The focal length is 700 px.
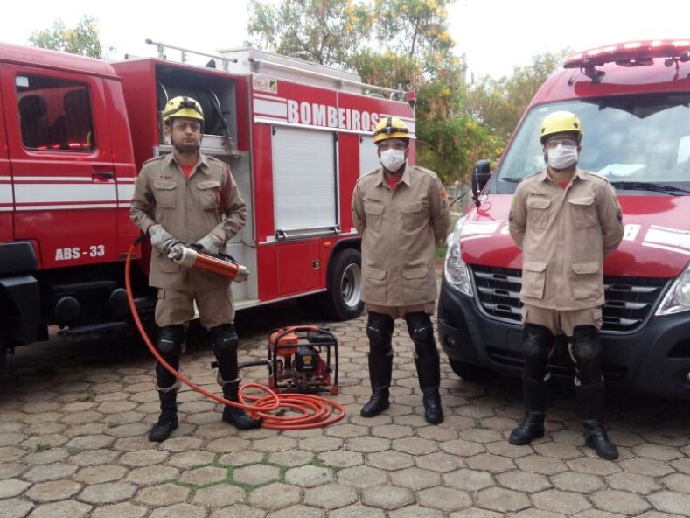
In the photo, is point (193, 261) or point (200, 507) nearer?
point (200, 507)

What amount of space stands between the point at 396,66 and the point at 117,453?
9996 millimetres

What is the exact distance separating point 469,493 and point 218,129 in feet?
13.3

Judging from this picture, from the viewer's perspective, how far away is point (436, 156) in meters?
13.2

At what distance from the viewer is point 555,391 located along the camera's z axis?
498 cm

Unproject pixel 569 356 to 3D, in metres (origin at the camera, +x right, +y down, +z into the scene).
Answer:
(1.33, 0.58, 4.15)

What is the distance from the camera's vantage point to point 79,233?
5.14 metres

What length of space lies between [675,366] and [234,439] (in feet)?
8.43

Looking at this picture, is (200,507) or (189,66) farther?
(189,66)

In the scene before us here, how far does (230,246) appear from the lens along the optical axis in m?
6.34

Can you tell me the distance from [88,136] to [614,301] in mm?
3845

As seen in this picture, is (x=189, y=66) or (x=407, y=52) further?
(x=407, y=52)

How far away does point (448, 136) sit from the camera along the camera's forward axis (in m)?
12.7

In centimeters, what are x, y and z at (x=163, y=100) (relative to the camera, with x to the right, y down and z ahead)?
(-149, -131, 578)

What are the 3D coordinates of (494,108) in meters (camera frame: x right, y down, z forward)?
(4.24, -4.28, 19.85)

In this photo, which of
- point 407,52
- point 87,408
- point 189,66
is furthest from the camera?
point 407,52

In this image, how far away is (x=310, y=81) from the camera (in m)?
7.18

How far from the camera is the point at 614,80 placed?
5028 mm

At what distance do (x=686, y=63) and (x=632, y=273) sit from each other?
1889 mm

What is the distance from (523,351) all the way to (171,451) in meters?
2.13

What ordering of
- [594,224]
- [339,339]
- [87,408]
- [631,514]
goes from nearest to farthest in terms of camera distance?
[631,514]
[594,224]
[87,408]
[339,339]

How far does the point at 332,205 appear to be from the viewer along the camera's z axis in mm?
7419

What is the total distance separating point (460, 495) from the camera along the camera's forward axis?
350 centimetres
